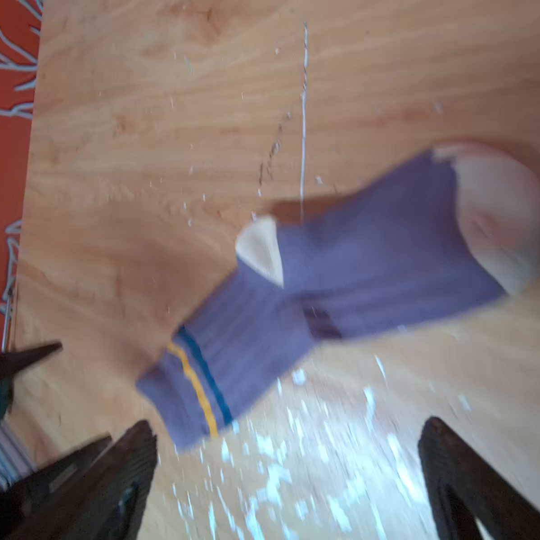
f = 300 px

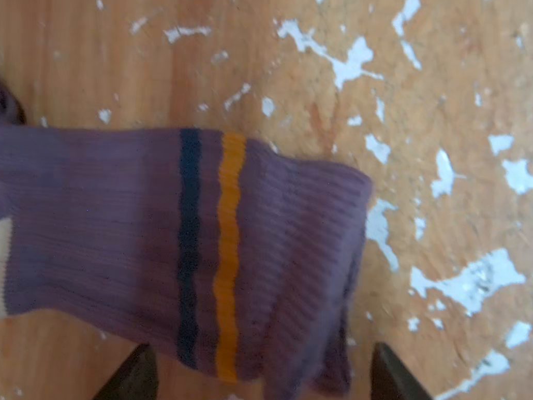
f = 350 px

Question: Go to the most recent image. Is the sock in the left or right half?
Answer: left

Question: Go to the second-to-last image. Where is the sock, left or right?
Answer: right

